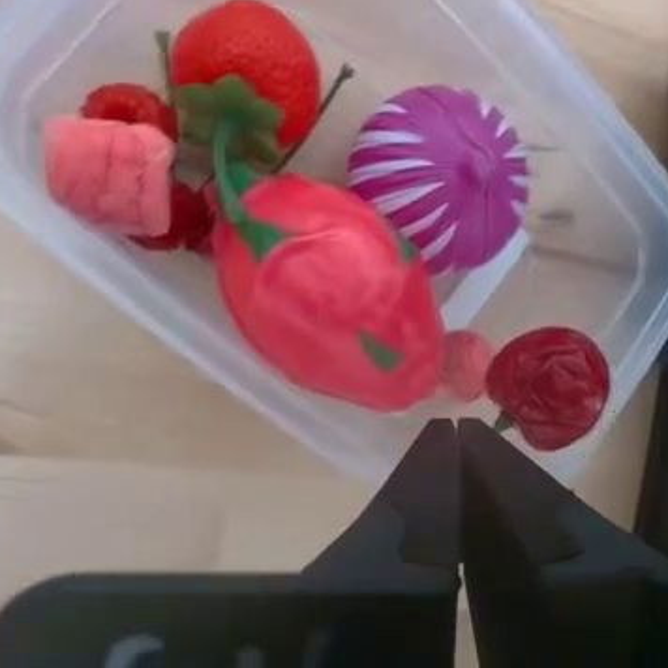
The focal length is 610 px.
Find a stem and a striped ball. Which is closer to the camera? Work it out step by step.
Stem: at (344, 75), depth ~ 19.6 cm
Striped ball: at (436, 164), depth ~ 16.2 cm
Depths: 16.2 < 19.6
Closer: striped ball
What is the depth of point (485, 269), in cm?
21.9
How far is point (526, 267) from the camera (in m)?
0.226
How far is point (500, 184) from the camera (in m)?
0.170
